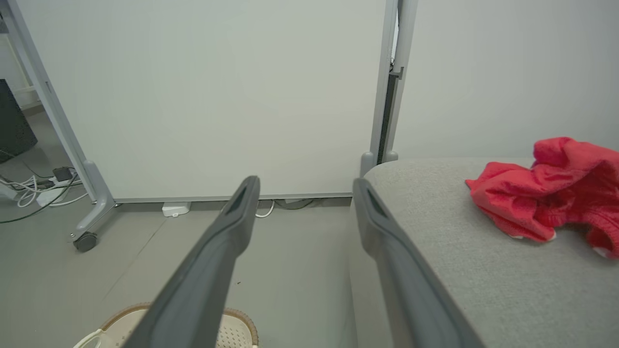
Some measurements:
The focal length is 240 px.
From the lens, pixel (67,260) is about 69.9cm away.
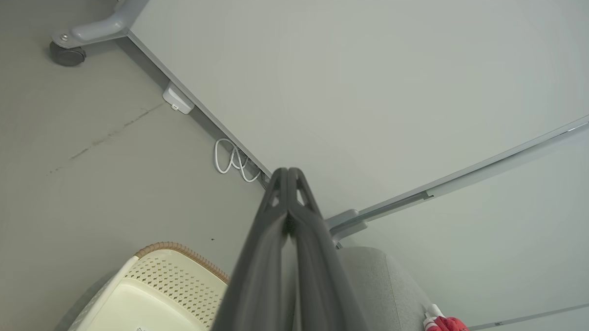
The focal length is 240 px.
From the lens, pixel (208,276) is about 42.8cm away.
